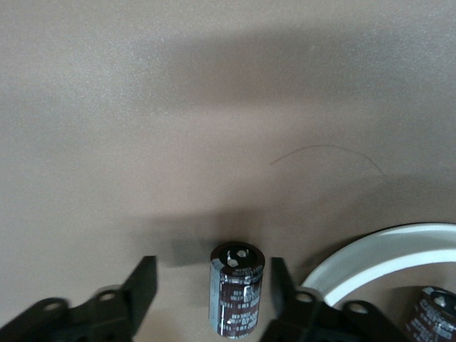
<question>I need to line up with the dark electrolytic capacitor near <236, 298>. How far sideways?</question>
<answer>14 millimeters right or so.</answer>
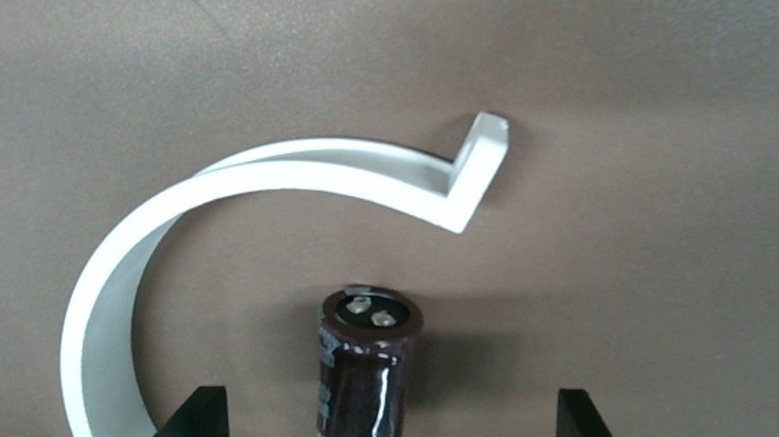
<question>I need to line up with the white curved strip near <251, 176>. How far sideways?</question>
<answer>33 millimeters left or so.</answer>
